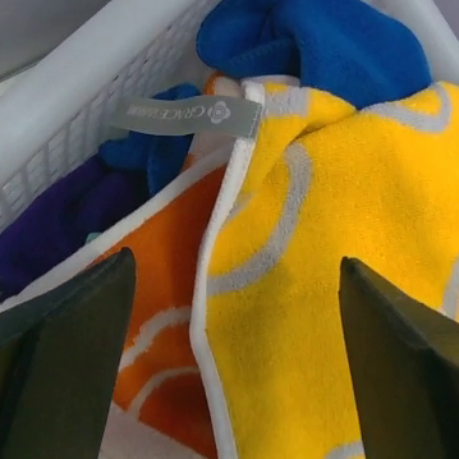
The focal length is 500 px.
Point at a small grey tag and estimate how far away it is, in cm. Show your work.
Position in the image: (233, 116)
Edges: (185, 133), (186, 98)
Size in pixels = √((186 - 185)² + (133 - 98)²) = 35 px
Physical size ≈ 1.2 cm
Distance = focal length × physical size / size in pixels = 500 × 1.2 / 35 = 17.1 cm
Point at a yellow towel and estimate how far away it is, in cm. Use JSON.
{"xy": [414, 184], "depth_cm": 19.1}
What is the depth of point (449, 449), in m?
0.065
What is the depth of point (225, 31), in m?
0.225
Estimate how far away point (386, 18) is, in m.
0.218
